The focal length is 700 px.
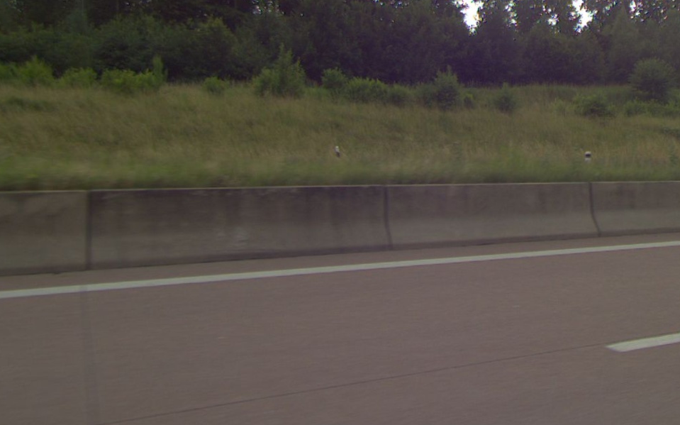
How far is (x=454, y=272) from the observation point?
292 inches

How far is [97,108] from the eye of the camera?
110 feet

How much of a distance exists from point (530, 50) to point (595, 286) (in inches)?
2562

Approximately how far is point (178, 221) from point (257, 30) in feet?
207

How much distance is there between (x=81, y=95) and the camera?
3417cm

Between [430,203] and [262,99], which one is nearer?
[430,203]

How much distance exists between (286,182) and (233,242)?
37.3 inches

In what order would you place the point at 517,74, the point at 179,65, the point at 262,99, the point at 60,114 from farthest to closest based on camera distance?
the point at 517,74 → the point at 179,65 → the point at 262,99 → the point at 60,114

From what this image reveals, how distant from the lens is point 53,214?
8.12 m

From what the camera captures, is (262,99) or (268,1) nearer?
(262,99)

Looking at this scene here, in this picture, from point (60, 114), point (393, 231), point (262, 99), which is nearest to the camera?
point (393, 231)

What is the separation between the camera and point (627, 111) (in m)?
47.0

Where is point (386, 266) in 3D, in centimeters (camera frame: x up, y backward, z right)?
(-57, -787, 53)

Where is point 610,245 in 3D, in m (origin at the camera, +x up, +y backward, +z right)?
(-0.45, -9.09, 3.65)

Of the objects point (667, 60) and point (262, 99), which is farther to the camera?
point (667, 60)

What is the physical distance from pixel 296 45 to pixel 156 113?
3123 cm

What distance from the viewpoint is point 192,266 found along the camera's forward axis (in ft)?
26.2

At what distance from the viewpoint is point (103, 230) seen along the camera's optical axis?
8294 mm

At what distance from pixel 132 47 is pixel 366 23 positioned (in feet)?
65.8

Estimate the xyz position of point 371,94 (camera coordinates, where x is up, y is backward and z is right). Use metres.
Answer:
(6.73, -41.65, 1.91)

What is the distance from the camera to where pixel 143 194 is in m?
8.41

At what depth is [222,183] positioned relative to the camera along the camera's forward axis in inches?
343

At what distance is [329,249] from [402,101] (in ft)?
111
